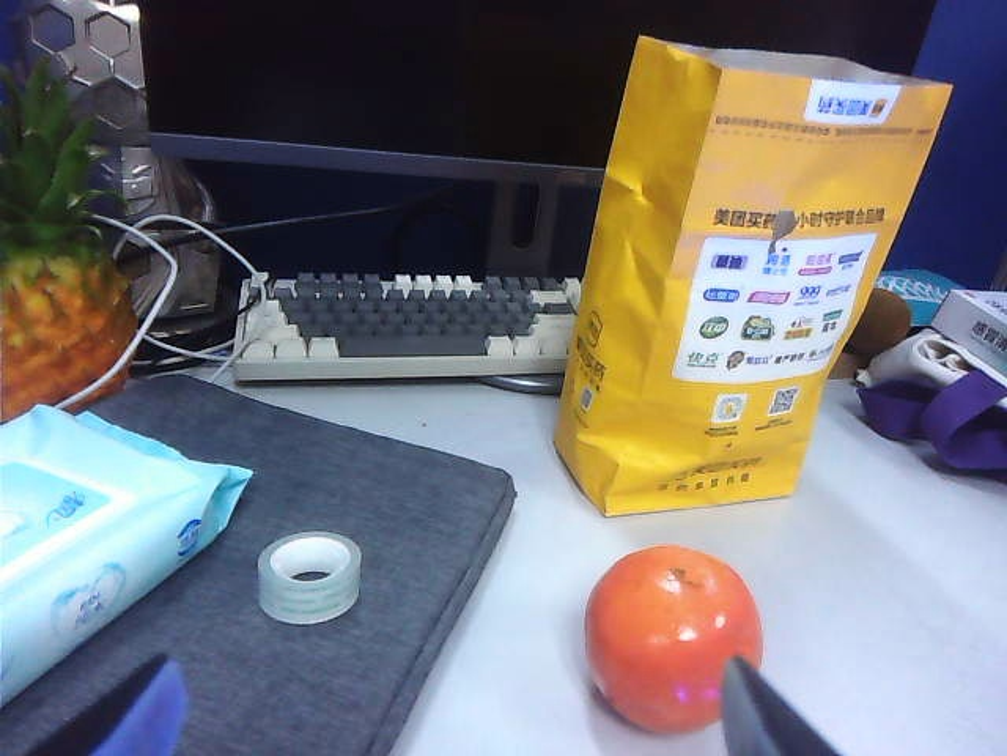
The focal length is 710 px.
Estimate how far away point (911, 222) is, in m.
0.856
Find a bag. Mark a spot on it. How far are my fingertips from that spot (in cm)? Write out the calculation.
Where the fingertips would meet: at (447, 666), depth ≈ 9.5 cm
Bag: at (763, 169), depth ≈ 35.1 cm
Forward = object depth - fingertip depth = 35.1 - 9.5 = 25.6 cm
Right of the fingertips ≈ 13.0 cm
Down from the fingertips ≈ -14.1 cm
Straight-line distance = √(forward² + right² + down²) = √(25.6² + 13.0² + (-14.1)²) = 32.0 cm
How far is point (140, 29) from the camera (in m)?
0.457
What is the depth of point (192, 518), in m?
0.339
